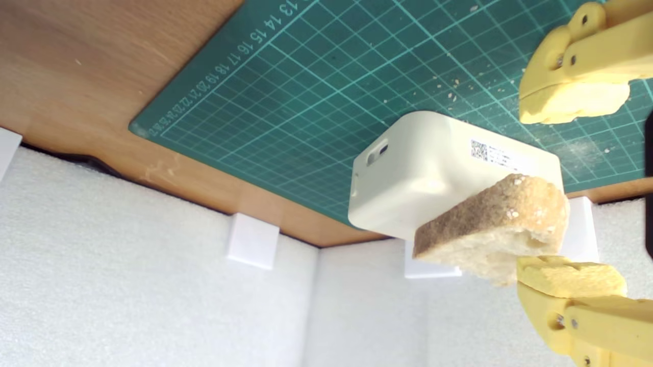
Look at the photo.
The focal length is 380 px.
Operator: Estimate the camera's range to the mat @ 306,81. [millimeters]
Robot: 258
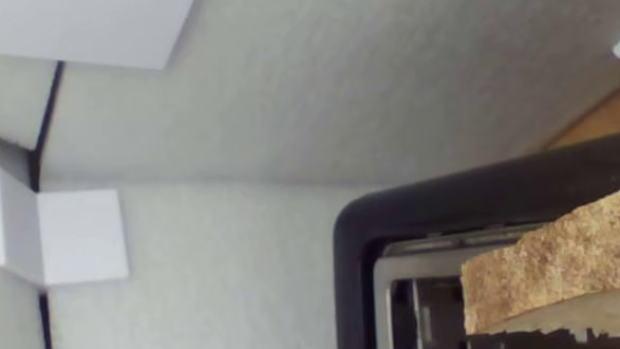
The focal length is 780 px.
Operator: Estimate the camera's range to the surface at 130,313. [millimeters]
Robot: 502
